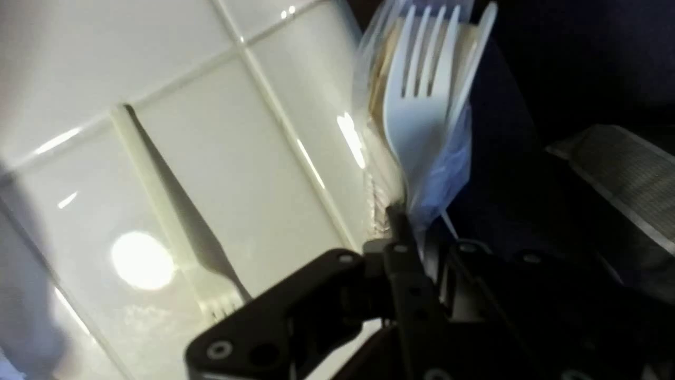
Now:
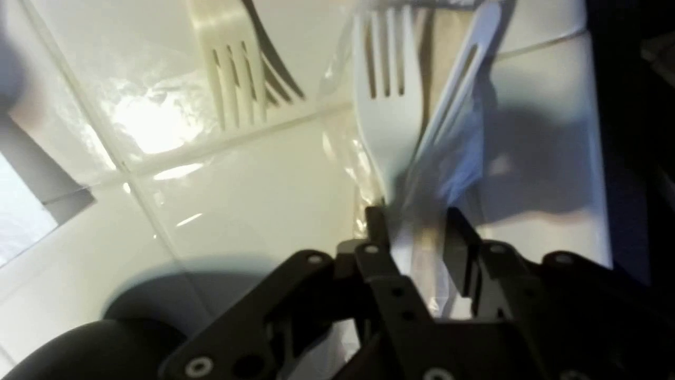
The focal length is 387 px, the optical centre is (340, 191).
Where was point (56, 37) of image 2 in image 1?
[87, 314]
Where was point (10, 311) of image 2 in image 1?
out of view
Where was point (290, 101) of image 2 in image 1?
hidden
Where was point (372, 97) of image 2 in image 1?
moved
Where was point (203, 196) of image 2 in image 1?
out of view
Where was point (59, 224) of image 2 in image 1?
out of view
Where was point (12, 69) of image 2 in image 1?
[51, 341]
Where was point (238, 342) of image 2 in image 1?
on the gripper
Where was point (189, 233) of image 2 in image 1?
out of view
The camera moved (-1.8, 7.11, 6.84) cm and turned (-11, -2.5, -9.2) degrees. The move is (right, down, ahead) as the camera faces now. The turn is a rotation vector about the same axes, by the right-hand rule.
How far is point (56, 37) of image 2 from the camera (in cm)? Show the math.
In image 1: (87, 314)
Lens distortion: small
Without the rotation = (87, 314) rotated by (11, 2.5, 9.2) degrees = (108, 196)
Disparity in y = 196 − 37 = 159 px
Pixels from centre = 196 − 191 = 5 px
Depth = (focal length × move down − pixels from centre × move ahead) / disparity = (387 × 7.11 − 5 × 6.84) / 159 = (2751.57 − 34.2) / 159 = 2717.37 / 159 = 17.1 cm
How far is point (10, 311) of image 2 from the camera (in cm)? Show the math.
In image 1: out of view, so can't triangulate
Estimated depth ≈ 24.3 cm
